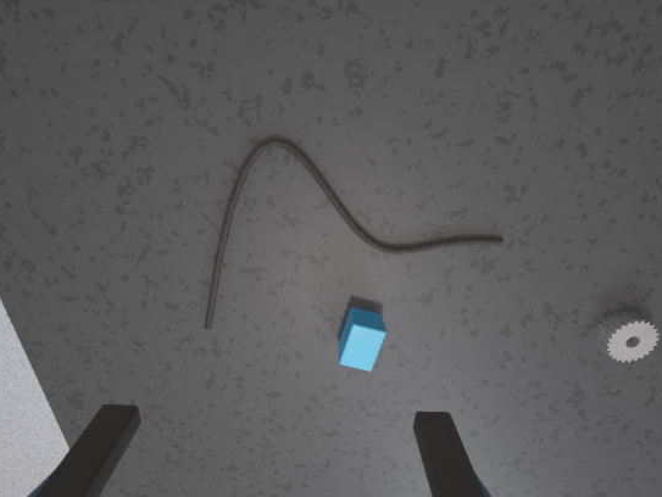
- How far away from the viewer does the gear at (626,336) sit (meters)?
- 0.312m
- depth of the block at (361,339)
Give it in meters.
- 0.299m
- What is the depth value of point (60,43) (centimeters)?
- 24.4cm
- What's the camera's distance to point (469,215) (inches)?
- 11.4in
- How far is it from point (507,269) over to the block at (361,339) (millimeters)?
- 147mm
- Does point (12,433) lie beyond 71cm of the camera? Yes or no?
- yes
